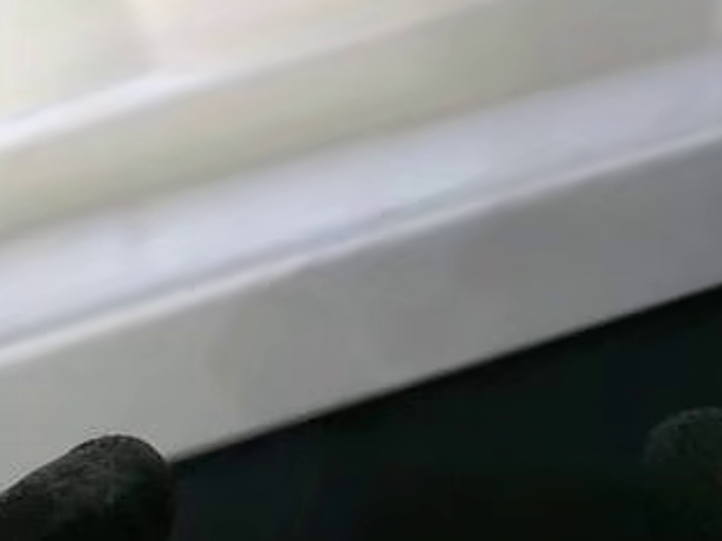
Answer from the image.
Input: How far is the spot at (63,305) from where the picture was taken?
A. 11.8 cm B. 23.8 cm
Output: A
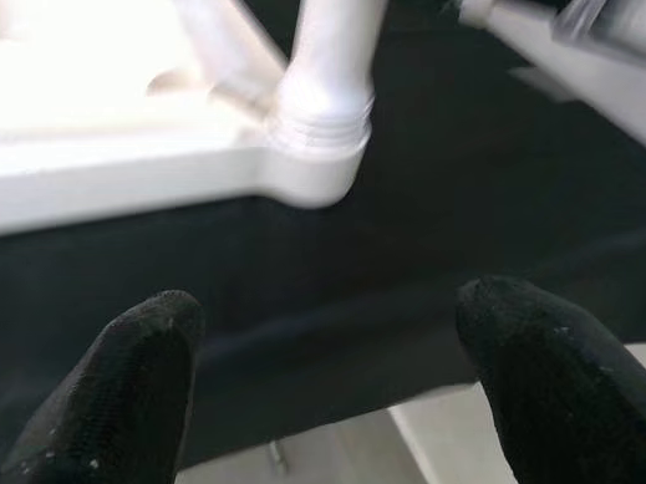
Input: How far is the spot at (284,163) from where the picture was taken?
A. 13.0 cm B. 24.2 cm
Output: B
